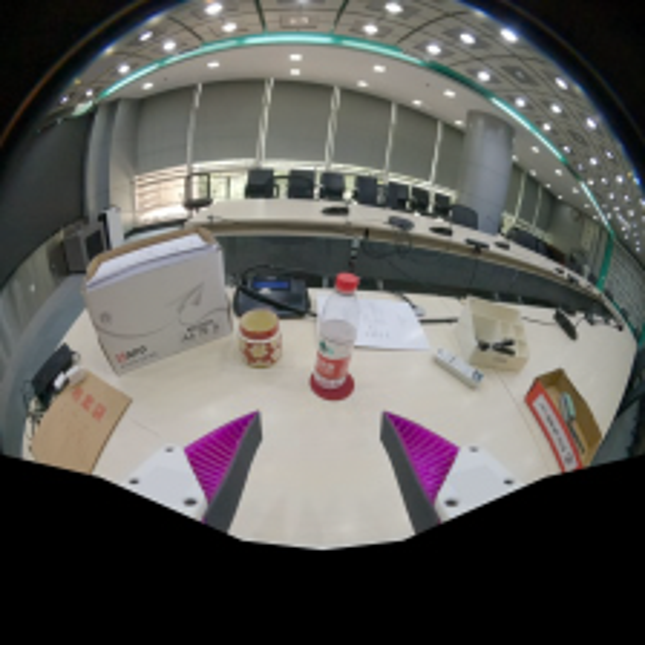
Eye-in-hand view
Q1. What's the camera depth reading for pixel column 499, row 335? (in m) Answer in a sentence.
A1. In camera coordinates, pixel column 499, row 335 has a depth of 0.571 metres.

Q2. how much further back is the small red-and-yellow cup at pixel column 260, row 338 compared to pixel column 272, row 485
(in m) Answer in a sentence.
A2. The depth gap between pixel column 272, row 485 and the farther small red-and-yellow cup at pixel column 260, row 338 is 0.151 metres.

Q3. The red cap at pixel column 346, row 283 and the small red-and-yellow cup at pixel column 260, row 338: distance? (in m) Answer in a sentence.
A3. The distance separating the red cap at pixel column 346, row 283 and the small red-and-yellow cup at pixel column 260, row 338 is roughly 0.203 metres.

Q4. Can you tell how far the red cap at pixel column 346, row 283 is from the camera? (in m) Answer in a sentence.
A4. The red cap at pixel column 346, row 283 has a depth from the camera of 0.361 metres.

